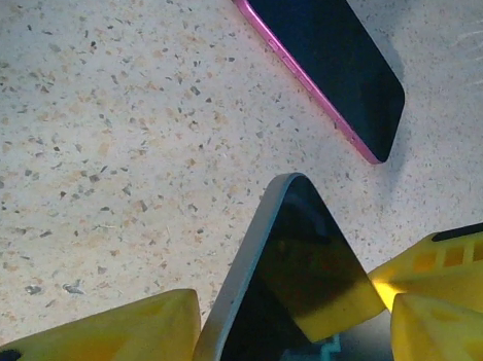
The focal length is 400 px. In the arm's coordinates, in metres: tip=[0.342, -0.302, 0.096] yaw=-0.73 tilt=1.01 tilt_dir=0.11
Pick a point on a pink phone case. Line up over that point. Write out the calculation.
Pink phone case: at (242, 3)
Where the gripper would land: (258, 308)
Offset right in the picture ≈ 0.036 m, ignoring height (the point only appears left of the landing spot because of the viewpoint)
Offset up in the picture ≈ 0.133 m
Picture right, in the arm's axes = (cos(yaw), sin(yaw)) = (cos(-0.73), sin(-0.73)) = (0.745, -0.667)
Picture up, in the arm's axes = (-sin(yaw), cos(yaw)) = (0.667, 0.745)
Move = offset right × picture right + offset up × picture up = 0.036 × (0.745, -0.667) + 0.133 × (0.667, 0.745) = (0.116, 0.075) m
Target = tip + move = (0.342, -0.302) + (0.116, 0.075) = (0.458, -0.227) m
Length of the move = √(0.116² + 0.075²) = 0.138 m
Already lined up (within 0.02 m)? 0.138 ≥ 0.02, so no
